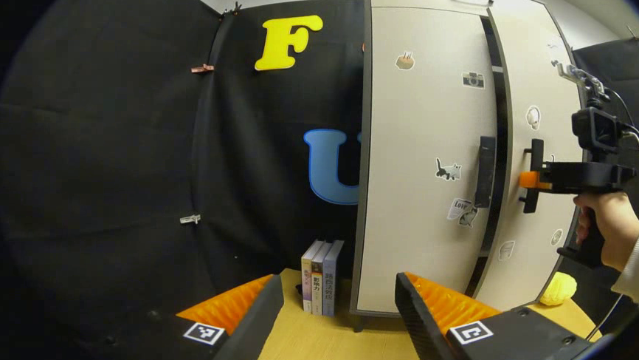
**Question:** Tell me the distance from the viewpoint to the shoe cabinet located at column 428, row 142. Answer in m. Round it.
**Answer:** 0.40 meters

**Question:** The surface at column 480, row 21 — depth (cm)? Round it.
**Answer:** 31 centimeters

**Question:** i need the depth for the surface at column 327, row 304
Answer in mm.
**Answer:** 630 millimeters

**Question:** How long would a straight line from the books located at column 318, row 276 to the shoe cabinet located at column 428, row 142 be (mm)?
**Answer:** 493 millimeters

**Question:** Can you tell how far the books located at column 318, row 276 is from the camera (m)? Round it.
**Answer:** 0.62 meters

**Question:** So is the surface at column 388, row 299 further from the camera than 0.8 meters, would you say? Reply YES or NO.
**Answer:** NO

